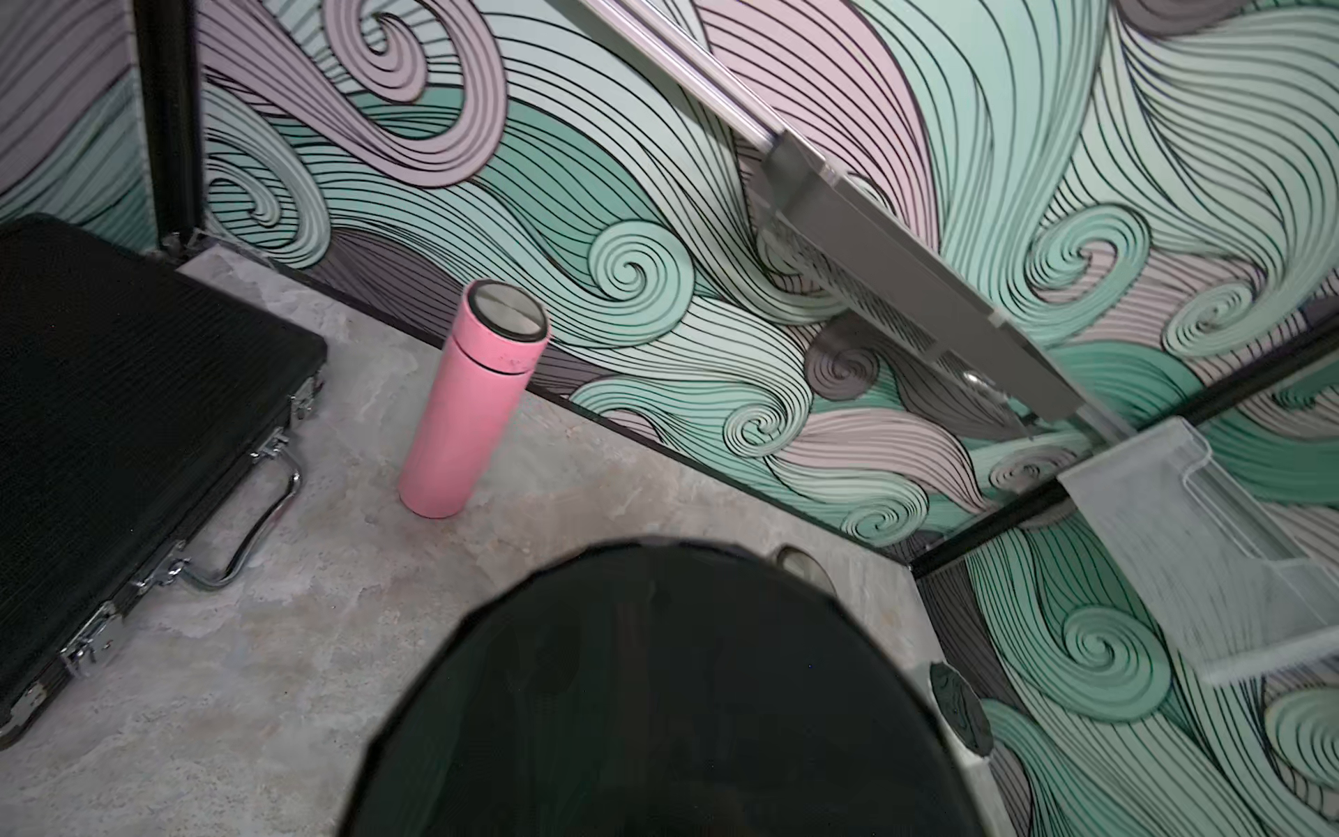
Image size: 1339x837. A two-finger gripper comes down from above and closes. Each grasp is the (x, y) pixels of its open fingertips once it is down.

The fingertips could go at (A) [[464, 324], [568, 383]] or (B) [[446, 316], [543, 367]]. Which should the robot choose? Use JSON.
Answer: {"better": "B", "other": "finger_hits_object"}

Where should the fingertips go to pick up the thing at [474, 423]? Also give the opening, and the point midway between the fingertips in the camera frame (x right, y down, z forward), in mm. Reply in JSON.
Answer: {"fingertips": [[438, 315], [548, 369]], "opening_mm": 84, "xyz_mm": [-122, -58, 348]}

